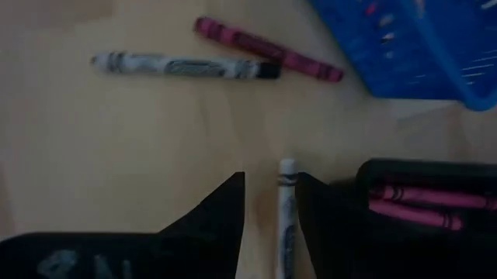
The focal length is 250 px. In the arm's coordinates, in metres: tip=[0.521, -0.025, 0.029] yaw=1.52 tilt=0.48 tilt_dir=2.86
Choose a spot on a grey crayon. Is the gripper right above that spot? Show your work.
Grey crayon: pixel (287, 209)
Spot straight below the gripper: (263, 182)
Error right in the image ~ 0.012 m
Error up in the image ~ -0.013 m
Image right, in the arm's axes = (cos(yaw), sin(yaw)) = (cos(1.52), sin(1.52)) = (0.051, 0.999)
Image up, in the arm's axes = (-sin(yaw), cos(yaw)) = (-0.999, 0.051)
Move = error right * image right + error up * image up = 0.012 * (0.051, 0.999) + (-0.013) * (-0.999, 0.051) = (0.014, 0.011) m
New position = tip + move = (0.521, -0.025) + (0.014, 0.011) = (0.535, -0.014) m
Distance to move = sqrt(0.014**2 + 0.011**2) = 0.018 m
Lined up (within 0.02 m)? 0.018 < 0.02, so yes
